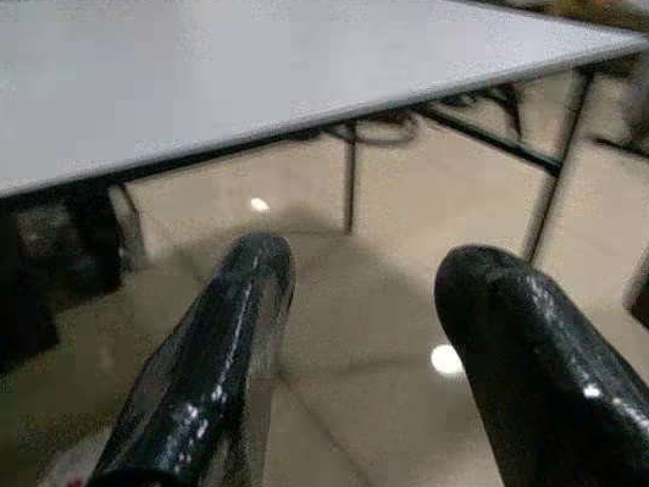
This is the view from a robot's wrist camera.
Estimate how far from the lens pixel <60, 383> is. Roughly 93.7 cm
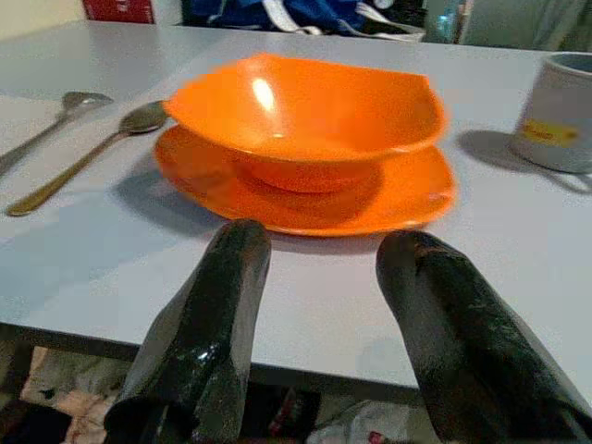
Estimate how far from the lens pixel <466, 240> is. Roughly 22.8 cm
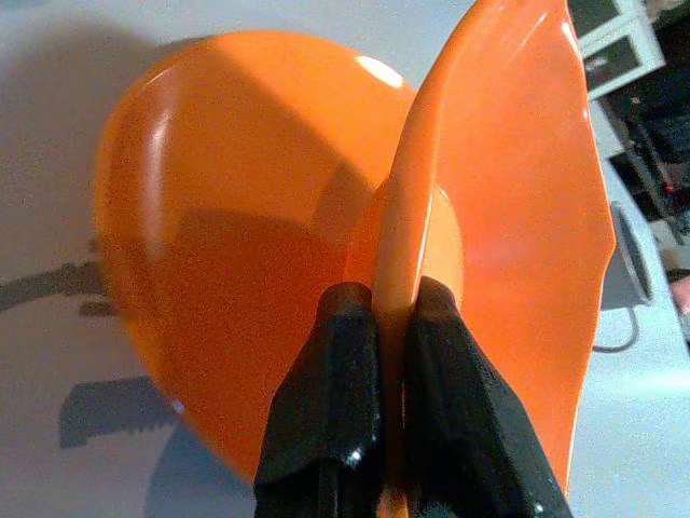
Estimate how far from the lens pixel <137, 467> is. Roughly 11.4 cm
